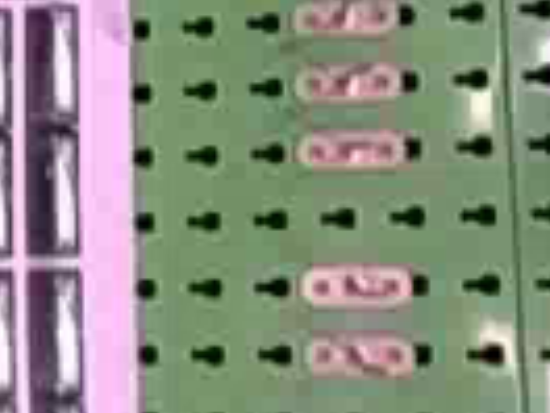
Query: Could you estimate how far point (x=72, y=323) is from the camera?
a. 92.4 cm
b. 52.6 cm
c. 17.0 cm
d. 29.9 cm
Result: b.
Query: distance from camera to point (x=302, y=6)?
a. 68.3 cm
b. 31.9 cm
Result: a.
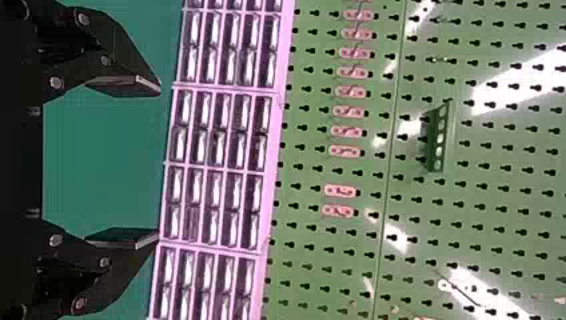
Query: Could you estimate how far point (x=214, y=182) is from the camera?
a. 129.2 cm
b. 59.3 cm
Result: b.
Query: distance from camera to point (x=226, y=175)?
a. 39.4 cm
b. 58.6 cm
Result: b.
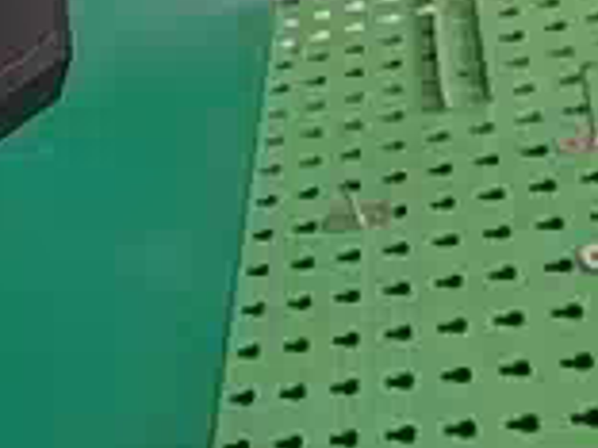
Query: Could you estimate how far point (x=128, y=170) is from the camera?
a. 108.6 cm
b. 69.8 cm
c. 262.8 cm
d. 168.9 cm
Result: b.
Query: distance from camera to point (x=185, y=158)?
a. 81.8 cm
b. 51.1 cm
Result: a.
